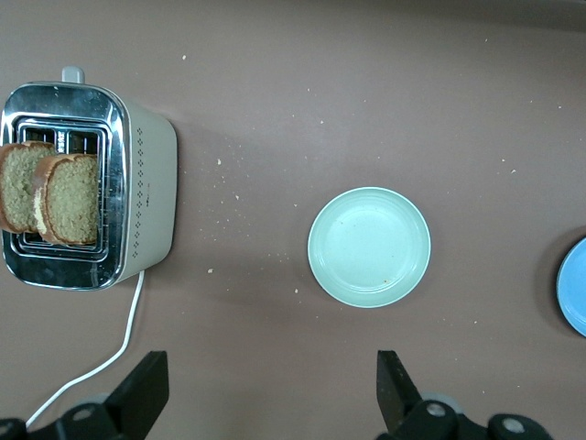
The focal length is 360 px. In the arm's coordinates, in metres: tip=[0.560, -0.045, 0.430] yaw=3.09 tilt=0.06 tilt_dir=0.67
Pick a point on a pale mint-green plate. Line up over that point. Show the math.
Pale mint-green plate: pixel (369, 247)
Going straight down, the gripper lands at: (301, 228)
Offset right in the picture ≈ 0.113 m
Offset up in the picture ≈ -0.032 m
Picture right, in the arm's axes = (cos(yaw), sin(yaw)) = (cos(3.09), sin(3.09)) = (-0.999, 0.052)
Picture up, in the arm's axes = (-sin(yaw), cos(yaw)) = (-0.052, -0.999)
Move = offset right × picture right + offset up × picture up = 0.113 × (-0.999, 0.052) + (-0.032) × (-0.052, -0.999) = (-0.111, 0.038) m
Goal = tip + move = (0.560, -0.045) + (-0.111, 0.038) = (0.449, -0.007) m
Distance to move = √((-0.111)² + 0.038²) = 0.117 m
Lined up before moving (within 0.02 m)? 0.117 ≥ 0.02, so no
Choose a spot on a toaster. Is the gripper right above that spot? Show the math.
Toaster: pixel (70, 114)
Going straight down, the gripper lands at: (301, 228)
Offset right in the picture ≈ -0.261 m
Offset up in the picture ≈ 0.162 m
Picture right, in the arm's axes = (cos(yaw), sin(yaw)) = (cos(3.09), sin(3.09)) = (-0.999, 0.052)
Picture up, in the arm's axes = (-sin(yaw), cos(yaw)) = (-0.052, -0.999)
Move = offset right × picture right + offset up × picture up = -0.261 × (-0.999, 0.052) + 0.162 × (-0.052, -0.999) = (0.252, -0.175) m
Goal = tip + move = (0.560, -0.045) + (0.252, -0.175) = (0.812, -0.220) m
Distance to move = √(0.252² + (-0.175)²) = 0.307 m
Lined up (within 0.02 m)? 0.307 ≥ 0.02, so no
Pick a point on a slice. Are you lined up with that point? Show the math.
Slice: pixel (66, 178)
Going straight down, the gripper lands at: (301, 228)
Offset right in the picture ≈ -0.256 m
Offset up in the picture ≈ 0.087 m
Picture right, in the arm's axes = (cos(yaw), sin(yaw)) = (cos(3.09), sin(3.09)) = (-0.999, 0.052)
Picture up, in the arm's axes = (-sin(yaw), cos(yaw)) = (-0.052, -0.999)
Move = offset right × picture right + offset up × picture up = -0.256 × (-0.999, 0.052) + 0.087 × (-0.052, -0.999) = (0.251, -0.100) m
Goal = tip + move = (0.560, -0.045) + (0.251, -0.100) = (0.811, -0.145) m
Distance to move = √(0.251² + (-0.100)²) = 0.270 m
Lined up (within 0.02 m)? 0.270 ≥ 0.02, so no
